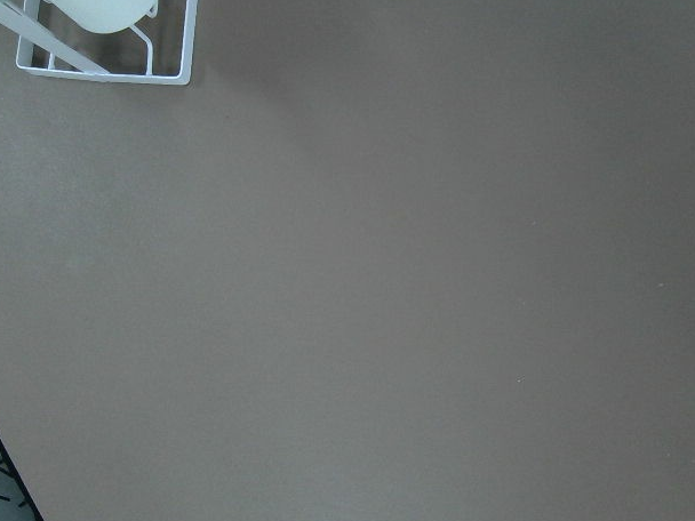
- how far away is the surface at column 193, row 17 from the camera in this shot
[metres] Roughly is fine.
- approximately 0.40 metres
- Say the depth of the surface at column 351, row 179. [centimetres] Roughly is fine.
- approximately 38 centimetres
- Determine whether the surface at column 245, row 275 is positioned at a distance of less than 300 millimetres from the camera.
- no
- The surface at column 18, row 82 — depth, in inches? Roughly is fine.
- approximately 16 inches
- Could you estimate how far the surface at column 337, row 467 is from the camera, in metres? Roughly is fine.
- approximately 0.38 metres
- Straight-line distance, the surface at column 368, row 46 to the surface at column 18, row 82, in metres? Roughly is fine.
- approximately 0.27 metres
